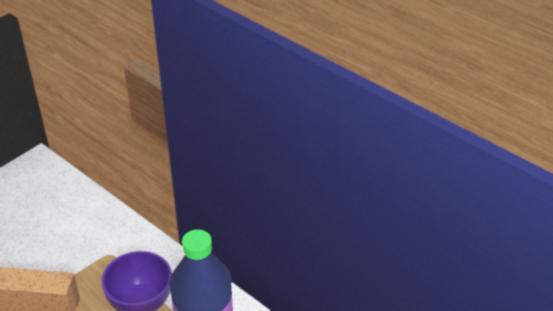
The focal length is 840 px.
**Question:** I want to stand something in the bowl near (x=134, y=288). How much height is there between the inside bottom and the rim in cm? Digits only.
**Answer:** 4.3

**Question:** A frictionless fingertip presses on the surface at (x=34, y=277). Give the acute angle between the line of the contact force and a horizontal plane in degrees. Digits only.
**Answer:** 90

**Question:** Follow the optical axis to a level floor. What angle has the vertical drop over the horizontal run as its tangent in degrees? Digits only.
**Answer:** 42

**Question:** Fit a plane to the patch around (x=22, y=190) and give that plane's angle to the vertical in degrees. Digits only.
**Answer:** 90

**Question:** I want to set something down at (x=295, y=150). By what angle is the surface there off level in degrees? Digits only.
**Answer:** 90

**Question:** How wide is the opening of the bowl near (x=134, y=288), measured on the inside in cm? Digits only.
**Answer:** 8.2

